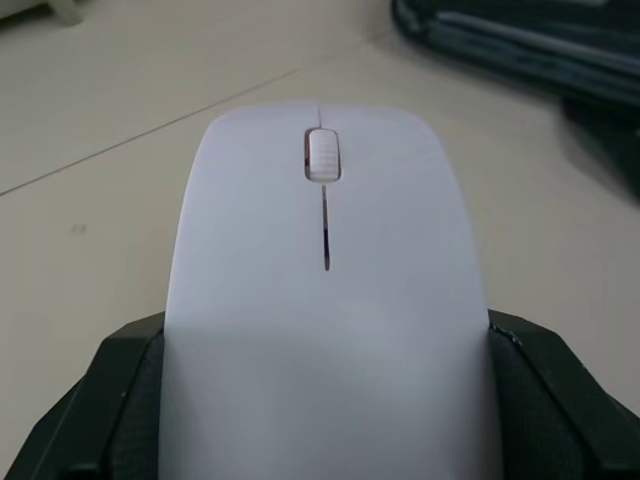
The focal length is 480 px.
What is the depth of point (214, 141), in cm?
10.8
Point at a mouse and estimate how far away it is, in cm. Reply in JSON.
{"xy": [329, 443], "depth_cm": 7.3}
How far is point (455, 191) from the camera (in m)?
0.100
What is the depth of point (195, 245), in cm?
8.9
